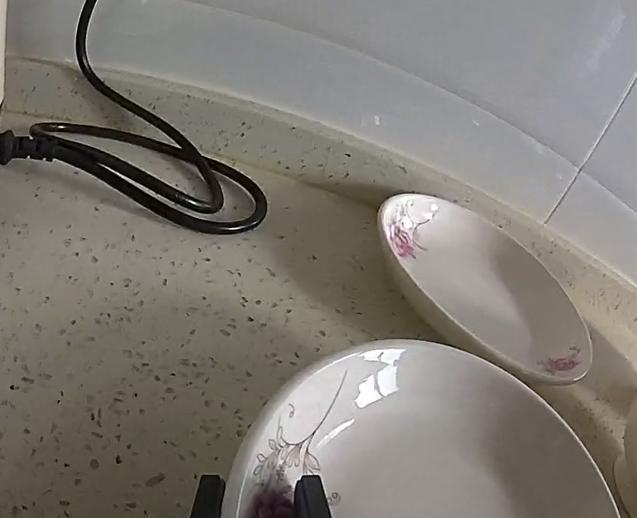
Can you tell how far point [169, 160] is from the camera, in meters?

Looks like 0.272 meters.

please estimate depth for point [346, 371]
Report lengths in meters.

About 0.146 meters.

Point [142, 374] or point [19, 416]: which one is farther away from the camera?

I think point [142, 374].

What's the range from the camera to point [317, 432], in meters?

Depth: 0.139 meters.

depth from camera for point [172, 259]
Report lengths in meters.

Maybe 0.206 meters.

